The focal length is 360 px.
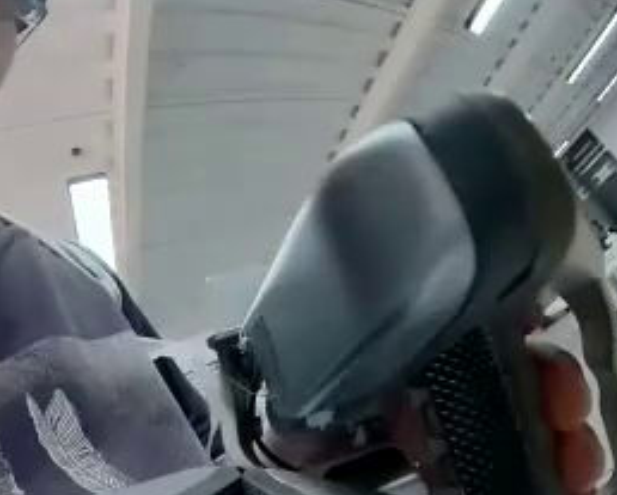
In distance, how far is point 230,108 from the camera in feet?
7.08

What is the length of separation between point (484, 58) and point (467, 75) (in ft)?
0.77

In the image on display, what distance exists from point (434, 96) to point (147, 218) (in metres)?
2.77

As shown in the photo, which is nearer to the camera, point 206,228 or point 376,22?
point 376,22

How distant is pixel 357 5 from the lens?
207.1 centimetres

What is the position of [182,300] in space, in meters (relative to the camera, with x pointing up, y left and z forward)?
(-0.547, 1.314, 3.622)

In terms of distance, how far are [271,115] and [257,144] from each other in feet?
0.79

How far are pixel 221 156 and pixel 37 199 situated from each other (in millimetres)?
1213

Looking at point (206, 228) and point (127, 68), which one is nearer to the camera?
point (127, 68)

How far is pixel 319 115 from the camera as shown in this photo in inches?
105.15

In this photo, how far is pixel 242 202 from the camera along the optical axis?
116.11 inches

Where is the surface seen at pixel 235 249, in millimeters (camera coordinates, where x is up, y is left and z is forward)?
(-19, 703, 3470)

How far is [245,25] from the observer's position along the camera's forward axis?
1771 mm

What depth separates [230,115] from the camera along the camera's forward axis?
7.231ft

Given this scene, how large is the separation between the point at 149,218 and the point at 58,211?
2.231ft

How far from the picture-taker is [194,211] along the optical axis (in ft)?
8.82

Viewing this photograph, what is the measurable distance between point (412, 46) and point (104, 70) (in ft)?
6.54

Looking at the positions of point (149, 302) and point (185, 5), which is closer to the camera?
point (185, 5)

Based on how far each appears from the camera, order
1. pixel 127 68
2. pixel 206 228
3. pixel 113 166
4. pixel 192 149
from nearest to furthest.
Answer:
pixel 127 68 < pixel 113 166 < pixel 192 149 < pixel 206 228

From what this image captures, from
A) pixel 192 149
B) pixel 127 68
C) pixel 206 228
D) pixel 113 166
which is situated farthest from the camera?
pixel 206 228

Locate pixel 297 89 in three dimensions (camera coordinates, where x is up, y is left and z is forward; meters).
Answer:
(1.049, 0.052, 2.353)

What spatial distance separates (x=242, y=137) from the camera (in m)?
2.40

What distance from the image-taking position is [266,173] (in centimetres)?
284.2
